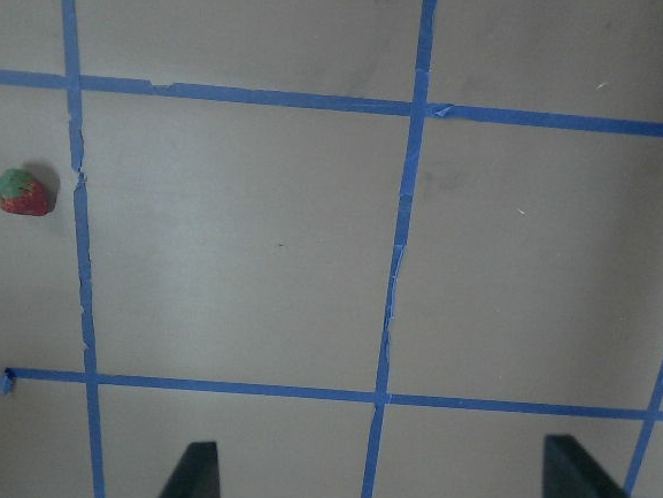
The in-plane displacement between the gripper axis and the strawberry amounts to 9.2 in to the left and 3.2 in up.
Along the tool axis, the strawberry sits beyond the tool tip by 8.4 in.
